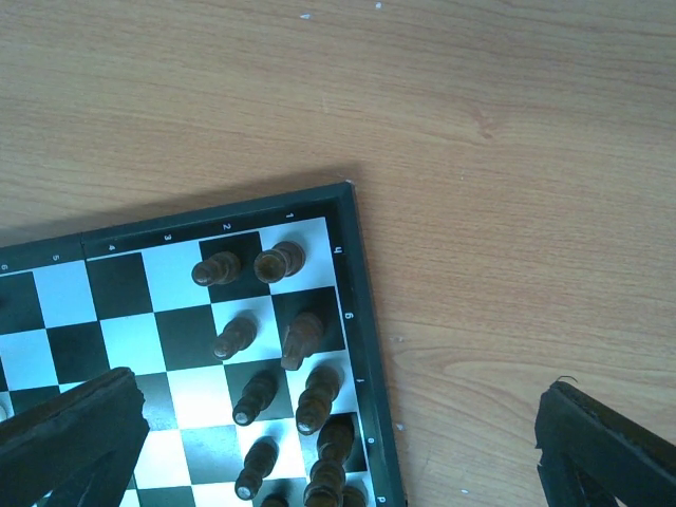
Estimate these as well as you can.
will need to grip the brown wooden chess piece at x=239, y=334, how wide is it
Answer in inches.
roughly 0.5 inches

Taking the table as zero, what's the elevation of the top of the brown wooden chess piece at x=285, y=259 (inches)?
Its top is 1.9 inches up.

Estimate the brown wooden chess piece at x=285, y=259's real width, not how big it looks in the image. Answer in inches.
That'd be about 0.5 inches.

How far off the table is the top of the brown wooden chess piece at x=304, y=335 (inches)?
It reaches 2.1 inches.

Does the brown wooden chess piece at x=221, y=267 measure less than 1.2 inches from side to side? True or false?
true

